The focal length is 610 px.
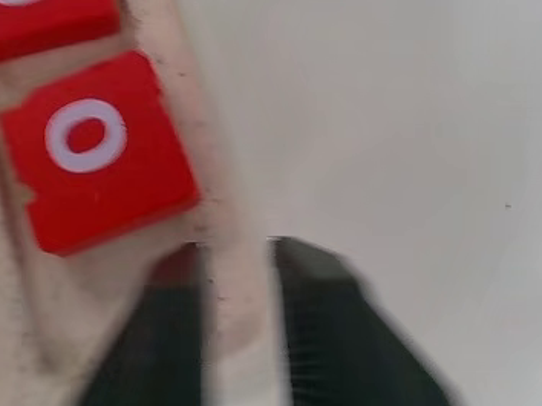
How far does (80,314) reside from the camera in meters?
0.108

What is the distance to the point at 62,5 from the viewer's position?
0.113 m

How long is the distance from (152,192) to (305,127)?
0.039 meters

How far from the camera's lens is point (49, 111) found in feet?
0.355

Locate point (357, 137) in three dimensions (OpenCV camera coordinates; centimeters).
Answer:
(1.8, -1.4, 13.1)

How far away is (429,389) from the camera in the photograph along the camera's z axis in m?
0.071

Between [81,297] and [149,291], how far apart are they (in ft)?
0.118

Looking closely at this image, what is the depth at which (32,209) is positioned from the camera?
0.105 m

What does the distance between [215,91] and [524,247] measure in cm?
7.2

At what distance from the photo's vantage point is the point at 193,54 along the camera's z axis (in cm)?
12.5

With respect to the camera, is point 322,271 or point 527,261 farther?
point 527,261

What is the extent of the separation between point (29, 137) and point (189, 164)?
0.098 feet

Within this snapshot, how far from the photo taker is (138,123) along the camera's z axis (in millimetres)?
109

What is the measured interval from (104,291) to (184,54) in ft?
0.165

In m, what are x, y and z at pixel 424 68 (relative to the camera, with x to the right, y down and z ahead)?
(0.034, -0.030, 0.140)

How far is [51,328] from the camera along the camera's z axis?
0.349 ft

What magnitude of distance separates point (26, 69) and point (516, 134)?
0.105 meters

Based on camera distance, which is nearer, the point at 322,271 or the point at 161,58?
the point at 322,271

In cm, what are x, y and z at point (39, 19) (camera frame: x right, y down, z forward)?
(-4.4, -3.5, 11.2)

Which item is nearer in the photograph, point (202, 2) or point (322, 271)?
point (322, 271)

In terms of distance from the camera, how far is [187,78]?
121 millimetres
